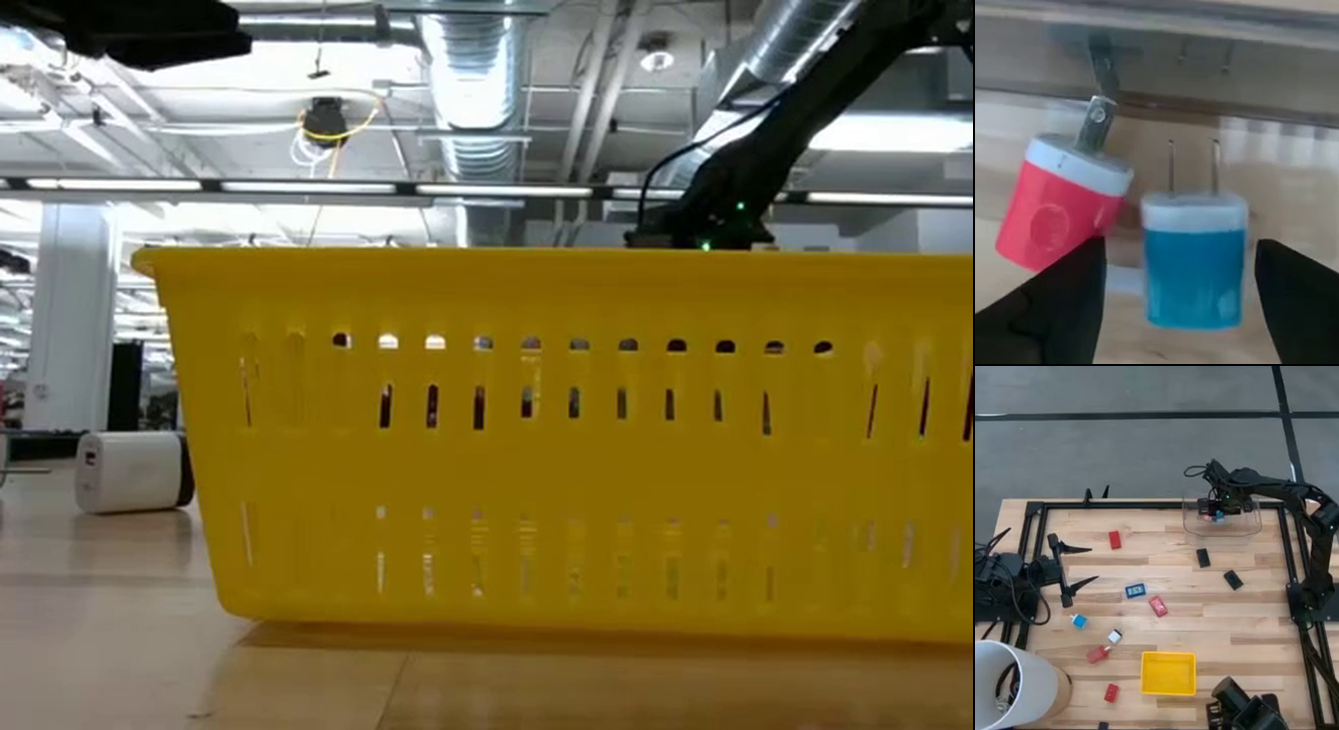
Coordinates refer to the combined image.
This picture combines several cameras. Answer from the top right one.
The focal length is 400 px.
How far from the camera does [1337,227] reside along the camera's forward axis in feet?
0.451

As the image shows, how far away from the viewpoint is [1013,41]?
0.123 metres

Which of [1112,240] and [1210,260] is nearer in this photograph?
[1210,260]

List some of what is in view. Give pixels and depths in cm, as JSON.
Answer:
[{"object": "blue plug adapter", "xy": [1194, 262], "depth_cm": 10.7}, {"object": "red plug adapter", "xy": [1056, 212], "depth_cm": 10.7}]

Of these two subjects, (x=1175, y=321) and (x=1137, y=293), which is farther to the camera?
(x=1137, y=293)

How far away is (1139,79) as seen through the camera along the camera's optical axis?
0.127m

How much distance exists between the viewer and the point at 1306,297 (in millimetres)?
79

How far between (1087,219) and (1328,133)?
8.3 cm

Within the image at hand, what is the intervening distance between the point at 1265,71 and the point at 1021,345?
101 millimetres

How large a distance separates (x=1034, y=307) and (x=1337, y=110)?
4.27 inches

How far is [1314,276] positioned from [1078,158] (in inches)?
2.47

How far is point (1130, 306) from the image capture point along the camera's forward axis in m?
0.144

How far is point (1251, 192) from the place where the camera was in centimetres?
13.7

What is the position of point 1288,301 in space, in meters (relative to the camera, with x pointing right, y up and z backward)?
(0.028, -0.025, -0.086)

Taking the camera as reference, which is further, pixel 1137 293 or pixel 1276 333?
pixel 1137 293

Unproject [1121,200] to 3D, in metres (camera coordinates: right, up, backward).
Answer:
(-0.010, -0.005, -0.114)

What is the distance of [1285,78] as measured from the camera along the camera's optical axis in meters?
0.123

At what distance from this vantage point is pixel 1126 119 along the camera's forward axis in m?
0.134
